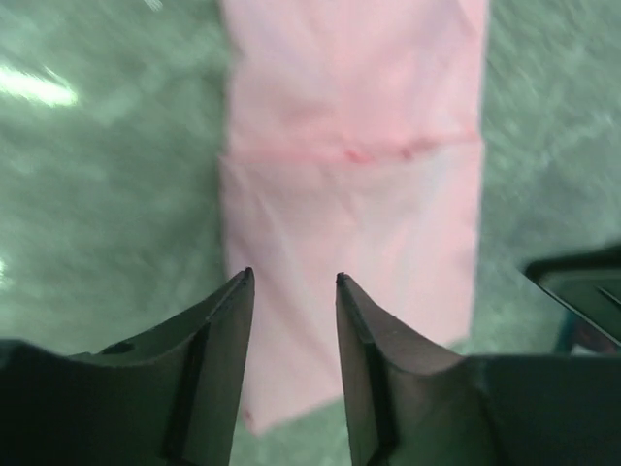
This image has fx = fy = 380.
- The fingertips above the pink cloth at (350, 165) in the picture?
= no
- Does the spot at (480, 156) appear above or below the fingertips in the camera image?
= above
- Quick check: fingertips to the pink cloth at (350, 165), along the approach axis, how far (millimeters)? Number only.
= 130
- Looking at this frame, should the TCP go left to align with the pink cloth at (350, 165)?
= no
